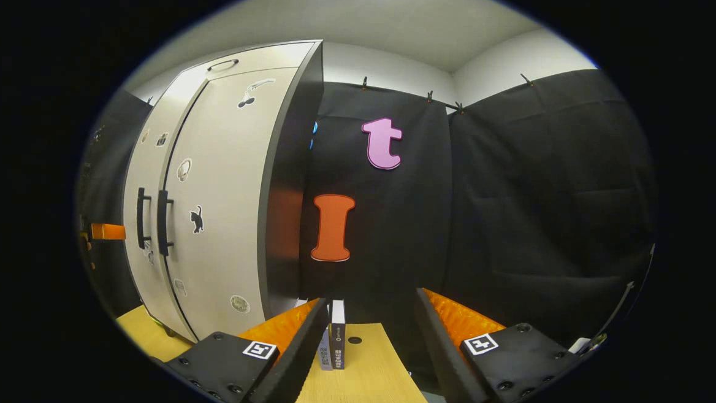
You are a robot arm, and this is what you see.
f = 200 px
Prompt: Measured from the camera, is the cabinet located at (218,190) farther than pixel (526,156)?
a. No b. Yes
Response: a. No

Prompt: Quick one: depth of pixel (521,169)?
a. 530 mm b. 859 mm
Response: a. 530 mm

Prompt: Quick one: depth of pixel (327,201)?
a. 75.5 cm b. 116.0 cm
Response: a. 75.5 cm

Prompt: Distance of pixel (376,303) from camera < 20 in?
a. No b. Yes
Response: a. No

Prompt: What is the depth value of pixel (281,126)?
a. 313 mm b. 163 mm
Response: a. 313 mm

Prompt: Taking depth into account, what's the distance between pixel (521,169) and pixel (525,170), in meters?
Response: 0.020 m

